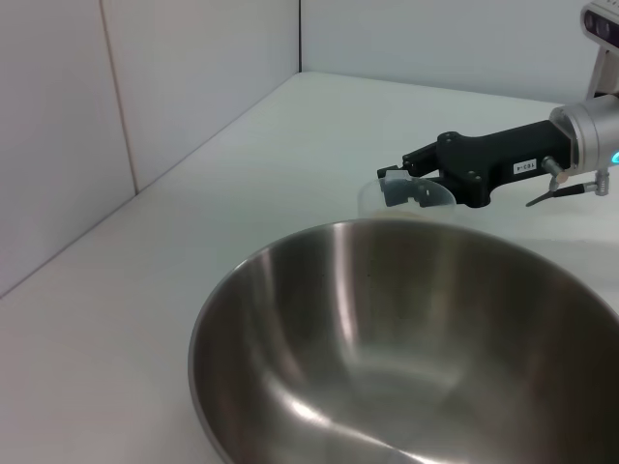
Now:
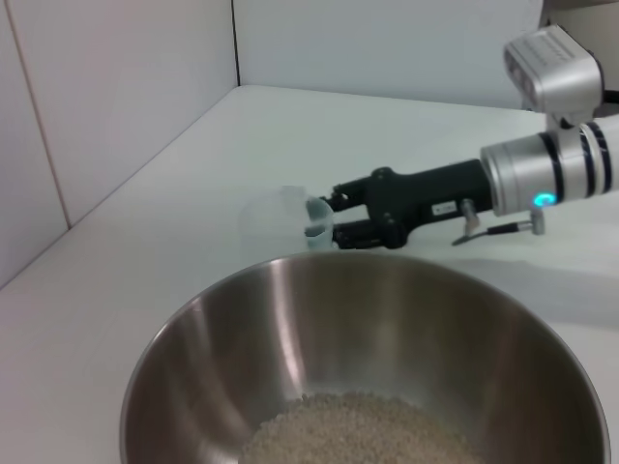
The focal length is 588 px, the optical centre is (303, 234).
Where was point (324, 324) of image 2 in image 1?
[379, 288]
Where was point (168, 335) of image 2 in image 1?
[240, 277]
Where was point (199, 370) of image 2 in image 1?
[263, 316]
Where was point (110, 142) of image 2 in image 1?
[180, 115]
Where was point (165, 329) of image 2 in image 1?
[238, 271]
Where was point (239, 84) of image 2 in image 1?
[300, 70]
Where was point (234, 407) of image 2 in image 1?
[291, 356]
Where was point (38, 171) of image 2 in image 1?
[115, 135]
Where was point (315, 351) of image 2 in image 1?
[368, 314]
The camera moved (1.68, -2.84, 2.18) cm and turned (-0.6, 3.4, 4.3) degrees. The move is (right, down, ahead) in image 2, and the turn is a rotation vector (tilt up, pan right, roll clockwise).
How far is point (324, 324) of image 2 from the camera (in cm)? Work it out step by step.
Same point in image 1: (379, 288)
Lens distortion: small
Corrected for the turn = (379, 288) rotated by (0.6, -3.4, -4.3) degrees = (347, 277)
Shift in y = 277 - 324 = -47 px
Pixels from centre = 277 - 234 = 43 px
Depth = (focal length * move down - pixels from centre * move ahead) / shift = (588 * (-2.84) - 43 * 2.18) / (-47) = (-1669.92 - 93.74) / (-47) = -1763.66 / (-47) = 37.5 cm
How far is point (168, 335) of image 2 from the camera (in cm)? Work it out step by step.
Same point in image 1: (240, 277)
Lens distortion: small
Corrected for the turn = (240, 277) rotated by (0.6, -3.4, -4.3) degrees = (208, 277)
Shift in y = 277 - 335 = -58 px
Pixels from centre = 277 - 234 = 43 px
Depth = (focal length * move down - pixels from centre * move ahead) / shift = (588 * (-2.84) - 43 * 2.18) / (-58) = (-1669.92 - 93.74) / (-58) = -1763.66 / (-58) = 30.4 cm
